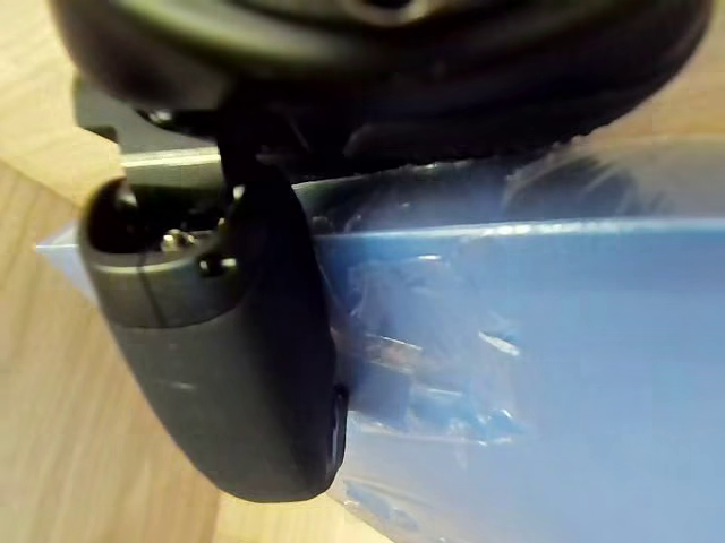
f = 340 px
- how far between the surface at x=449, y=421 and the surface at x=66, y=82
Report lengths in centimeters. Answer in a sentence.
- The segment joining the surface at x=449, y=421 and the surface at x=66, y=82 has a length of 19 cm.
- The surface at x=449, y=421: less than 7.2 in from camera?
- yes
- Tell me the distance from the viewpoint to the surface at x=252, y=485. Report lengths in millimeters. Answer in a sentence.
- The camera is separated from the surface at x=252, y=485 by 83 mm.
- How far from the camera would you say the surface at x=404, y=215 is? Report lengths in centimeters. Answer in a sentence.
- Measured from the camera, the surface at x=404, y=215 is 6 cm away.
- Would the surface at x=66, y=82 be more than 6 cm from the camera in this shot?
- yes
